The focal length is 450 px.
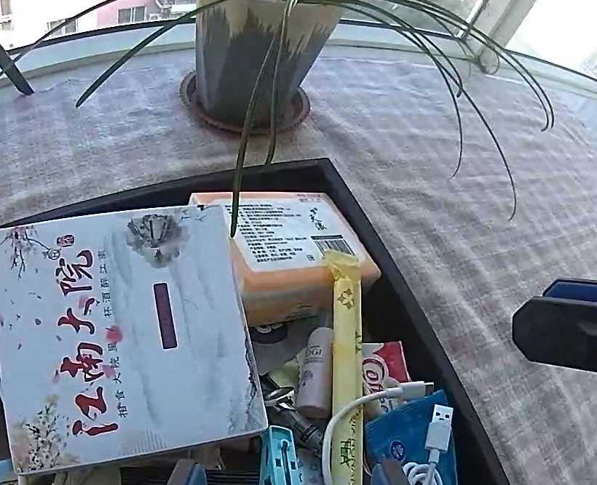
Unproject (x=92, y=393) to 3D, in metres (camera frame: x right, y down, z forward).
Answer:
(-0.091, 0.062, 0.172)

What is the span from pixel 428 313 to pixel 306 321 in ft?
0.377

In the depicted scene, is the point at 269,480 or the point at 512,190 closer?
the point at 269,480

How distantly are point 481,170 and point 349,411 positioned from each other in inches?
15.91

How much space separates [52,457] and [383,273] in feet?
0.777

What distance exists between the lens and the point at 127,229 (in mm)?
215

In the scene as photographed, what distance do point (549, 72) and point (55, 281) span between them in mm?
1059

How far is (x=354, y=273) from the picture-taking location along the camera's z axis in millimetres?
286

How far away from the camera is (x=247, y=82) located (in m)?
0.383

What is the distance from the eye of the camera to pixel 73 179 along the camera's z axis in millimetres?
330

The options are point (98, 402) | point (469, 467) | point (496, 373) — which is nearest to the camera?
point (98, 402)

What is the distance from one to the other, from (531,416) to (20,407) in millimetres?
377

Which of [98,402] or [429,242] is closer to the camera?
[98,402]

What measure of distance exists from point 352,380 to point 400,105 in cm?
41.3

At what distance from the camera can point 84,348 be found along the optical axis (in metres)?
0.181

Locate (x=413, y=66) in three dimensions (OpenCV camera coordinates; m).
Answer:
(0.173, -0.280, 0.644)

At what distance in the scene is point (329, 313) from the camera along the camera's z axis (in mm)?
297

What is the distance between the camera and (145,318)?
0.647 feet

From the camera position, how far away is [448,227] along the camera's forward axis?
1.419ft

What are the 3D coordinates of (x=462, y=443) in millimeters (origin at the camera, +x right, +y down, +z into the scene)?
(108, 125, 253)

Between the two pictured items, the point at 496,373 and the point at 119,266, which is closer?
the point at 119,266

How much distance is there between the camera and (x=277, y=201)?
31.1cm

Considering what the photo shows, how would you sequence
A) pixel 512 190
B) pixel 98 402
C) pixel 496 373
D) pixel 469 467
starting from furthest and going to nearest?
pixel 512 190 > pixel 496 373 > pixel 469 467 > pixel 98 402
